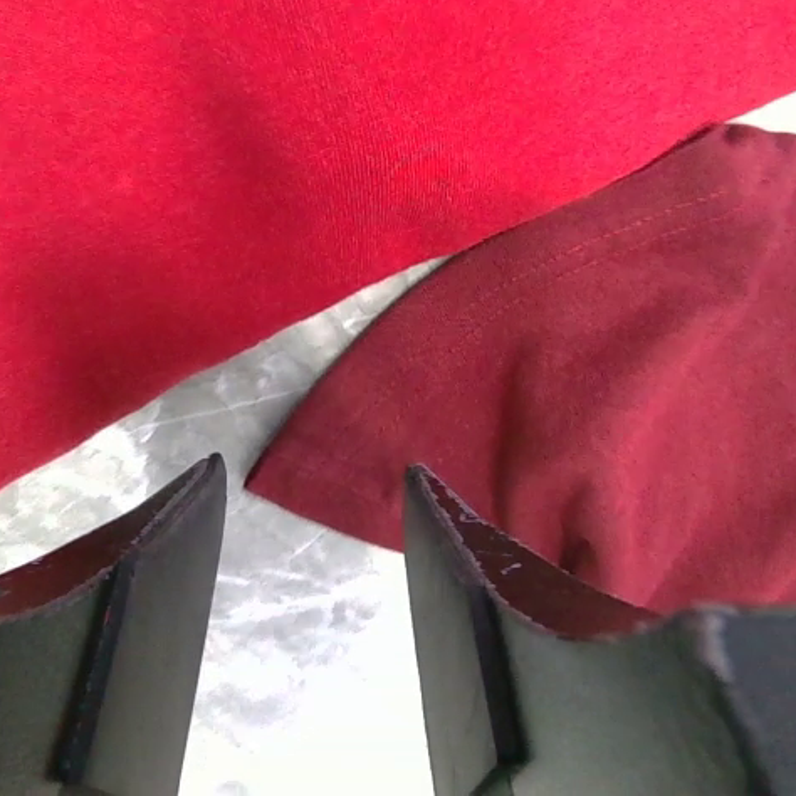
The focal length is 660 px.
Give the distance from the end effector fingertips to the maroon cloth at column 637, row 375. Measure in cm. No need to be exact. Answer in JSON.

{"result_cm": 9}

